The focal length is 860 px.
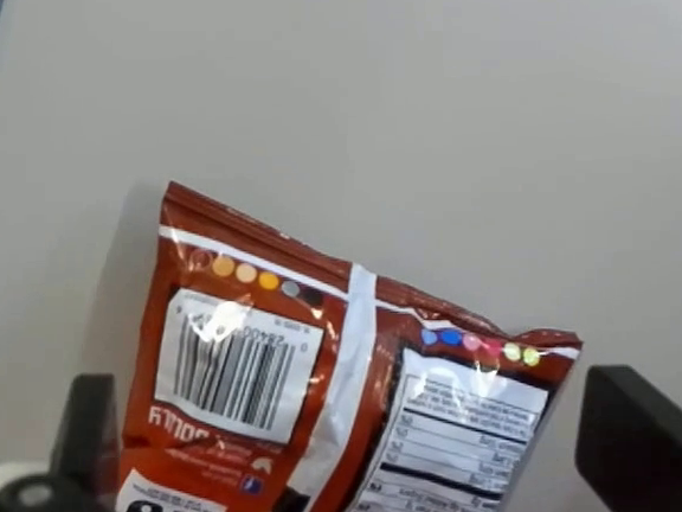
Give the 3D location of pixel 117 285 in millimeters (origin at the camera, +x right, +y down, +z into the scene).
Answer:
(-67, 9, 253)

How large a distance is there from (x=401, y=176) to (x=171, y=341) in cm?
8.3

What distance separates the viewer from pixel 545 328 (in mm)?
280

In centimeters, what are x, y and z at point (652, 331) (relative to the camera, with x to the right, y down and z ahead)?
(9.4, 2.4, 28.8)

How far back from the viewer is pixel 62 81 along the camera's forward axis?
0.234 metres

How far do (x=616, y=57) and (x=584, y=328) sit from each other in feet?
0.264

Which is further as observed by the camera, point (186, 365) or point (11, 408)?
point (11, 408)

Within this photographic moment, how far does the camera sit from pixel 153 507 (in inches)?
9.61

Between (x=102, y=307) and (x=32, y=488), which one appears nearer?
(x=32, y=488)

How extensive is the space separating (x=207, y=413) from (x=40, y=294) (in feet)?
0.209

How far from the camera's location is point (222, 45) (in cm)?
24.0

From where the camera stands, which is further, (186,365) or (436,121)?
(436,121)

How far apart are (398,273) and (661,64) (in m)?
0.092

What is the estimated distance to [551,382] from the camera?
0.268 meters

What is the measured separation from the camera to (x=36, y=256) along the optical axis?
9.69 inches

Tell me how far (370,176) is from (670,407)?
5.02 inches

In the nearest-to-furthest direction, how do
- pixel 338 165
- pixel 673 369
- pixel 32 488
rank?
1. pixel 32 488
2. pixel 338 165
3. pixel 673 369

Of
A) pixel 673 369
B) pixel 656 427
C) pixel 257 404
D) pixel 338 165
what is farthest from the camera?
pixel 673 369

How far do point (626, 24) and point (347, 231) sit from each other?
3.71 inches

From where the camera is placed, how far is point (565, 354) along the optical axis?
0.272 meters

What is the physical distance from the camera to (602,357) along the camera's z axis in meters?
0.287

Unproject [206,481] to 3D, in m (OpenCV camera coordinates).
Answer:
(-0.038, 0.065, 0.243)

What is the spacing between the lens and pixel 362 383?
240mm
